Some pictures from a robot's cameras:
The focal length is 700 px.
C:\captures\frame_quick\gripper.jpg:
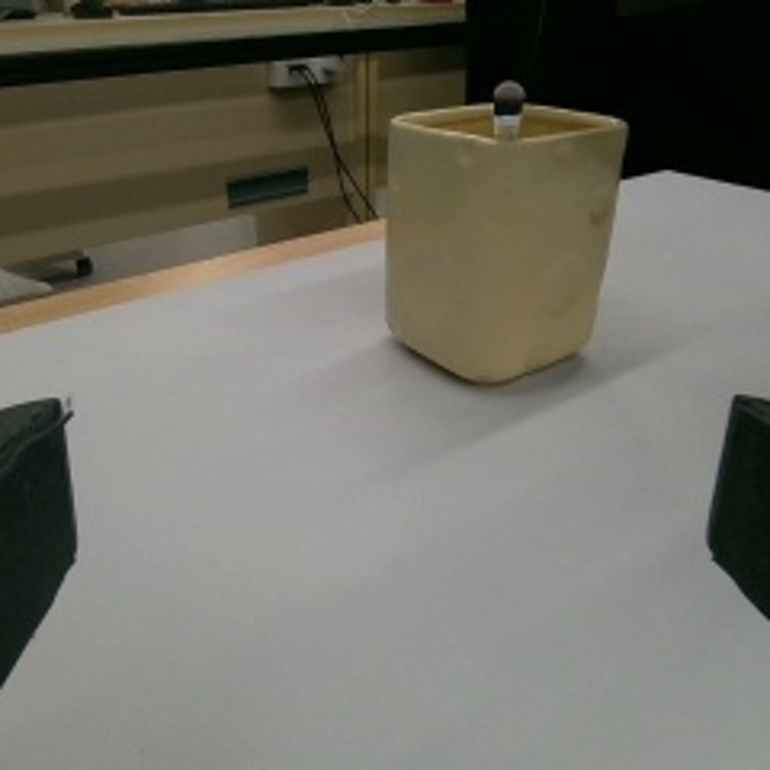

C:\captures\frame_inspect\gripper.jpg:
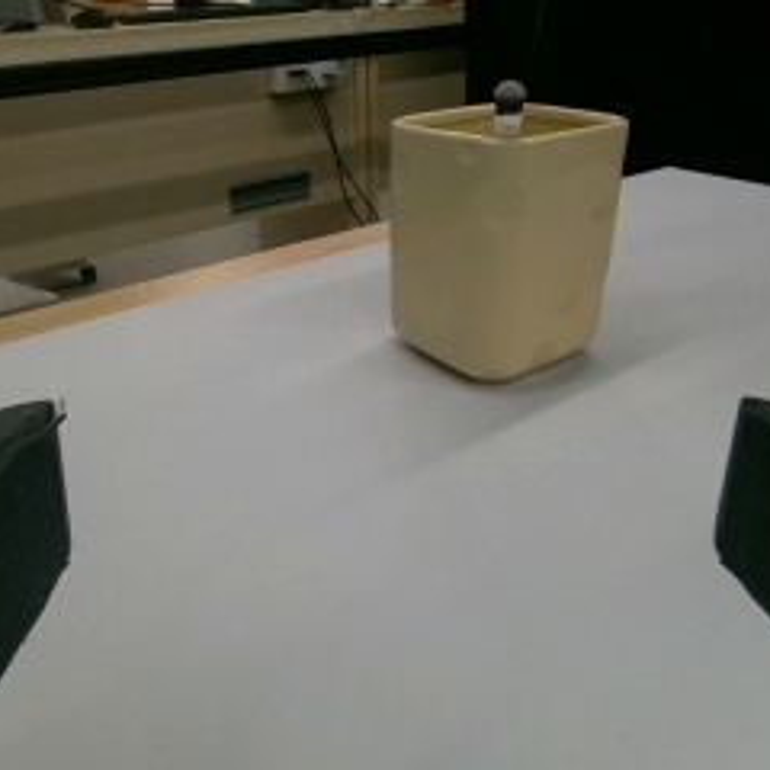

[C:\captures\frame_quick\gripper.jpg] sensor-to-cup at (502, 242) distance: 28 cm
